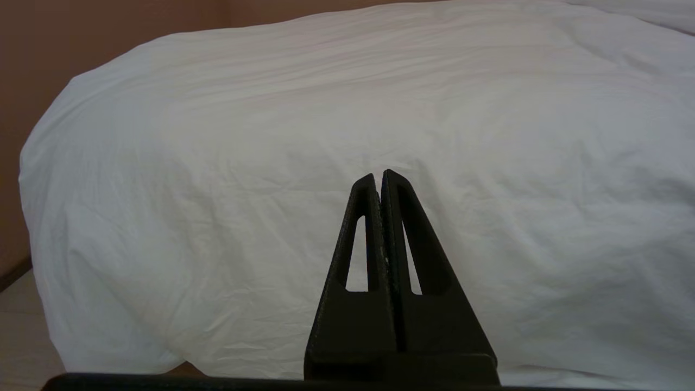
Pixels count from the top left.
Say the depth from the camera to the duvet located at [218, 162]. 0.495 m, roughly.
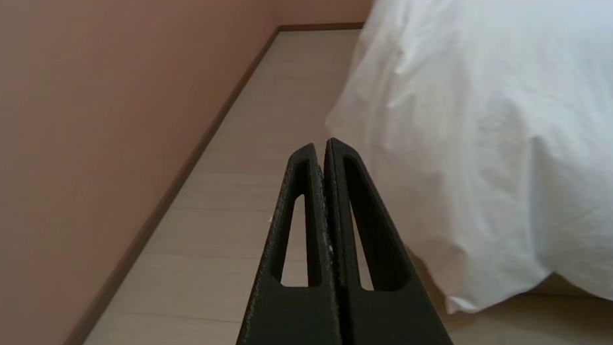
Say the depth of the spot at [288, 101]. 1.900 m, roughly.
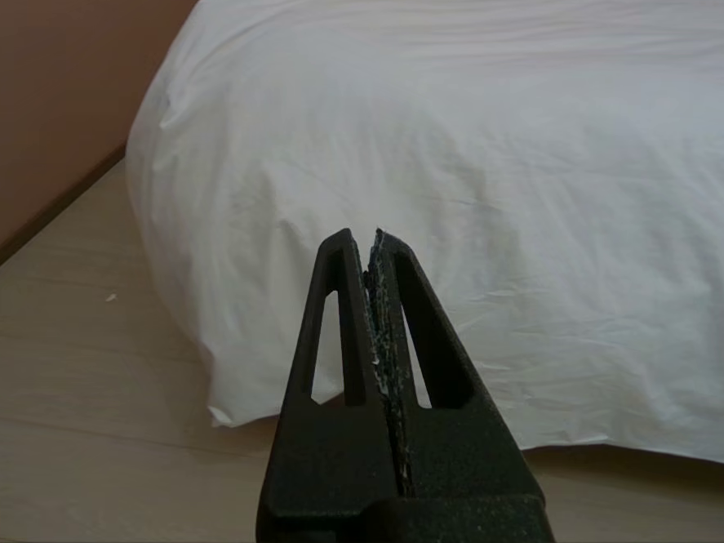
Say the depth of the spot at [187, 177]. 0.640 m, roughly.
